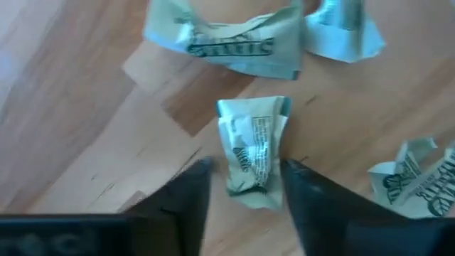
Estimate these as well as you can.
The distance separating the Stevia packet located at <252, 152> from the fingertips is 0.02 m.
